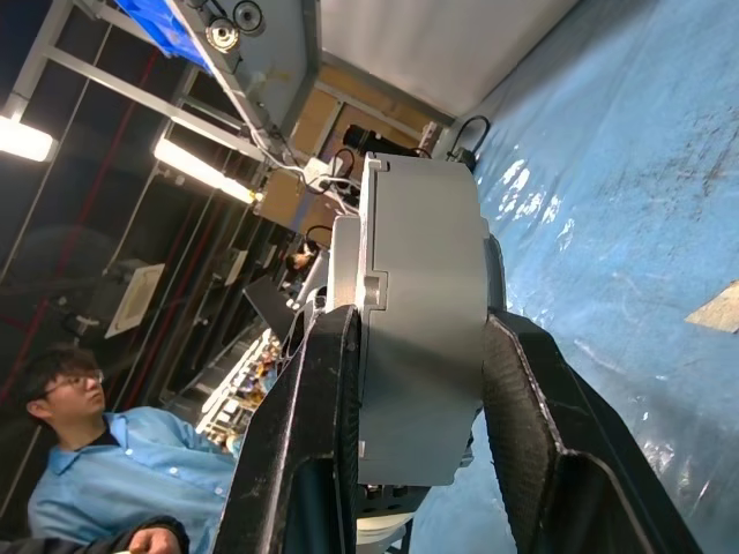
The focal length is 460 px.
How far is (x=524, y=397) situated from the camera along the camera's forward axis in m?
0.070

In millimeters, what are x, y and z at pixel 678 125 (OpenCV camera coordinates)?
(200, -100, 289)

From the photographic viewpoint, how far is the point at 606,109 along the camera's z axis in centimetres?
40.0

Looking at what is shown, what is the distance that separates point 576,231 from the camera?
13.79 inches

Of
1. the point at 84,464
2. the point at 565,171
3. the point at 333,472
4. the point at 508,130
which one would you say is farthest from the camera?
the point at 84,464

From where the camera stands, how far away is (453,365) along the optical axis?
92 millimetres

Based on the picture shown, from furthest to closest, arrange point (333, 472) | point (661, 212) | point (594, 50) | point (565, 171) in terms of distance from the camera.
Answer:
point (594, 50) → point (565, 171) → point (661, 212) → point (333, 472)

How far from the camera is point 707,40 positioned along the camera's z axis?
30.3cm

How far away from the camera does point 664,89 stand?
0.325 m

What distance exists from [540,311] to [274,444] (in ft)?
1.034

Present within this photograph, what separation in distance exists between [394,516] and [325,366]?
0.191m

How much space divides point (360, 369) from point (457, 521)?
0.267m

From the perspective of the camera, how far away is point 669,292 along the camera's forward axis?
22.8 cm

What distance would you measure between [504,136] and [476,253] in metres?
0.674

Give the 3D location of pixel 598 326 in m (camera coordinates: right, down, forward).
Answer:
(0.138, 0.028, 0.269)

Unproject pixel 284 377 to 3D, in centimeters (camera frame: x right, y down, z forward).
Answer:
(-1.3, 1.6, 7.3)

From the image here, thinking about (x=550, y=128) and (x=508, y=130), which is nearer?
(x=550, y=128)

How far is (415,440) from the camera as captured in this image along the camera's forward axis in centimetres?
10.2

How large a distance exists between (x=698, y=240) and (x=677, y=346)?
0.060 metres

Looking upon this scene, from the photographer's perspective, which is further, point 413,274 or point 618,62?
point 618,62

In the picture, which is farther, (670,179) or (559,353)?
(670,179)

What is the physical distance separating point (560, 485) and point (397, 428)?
0.140 feet

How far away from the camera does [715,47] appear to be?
0.290m
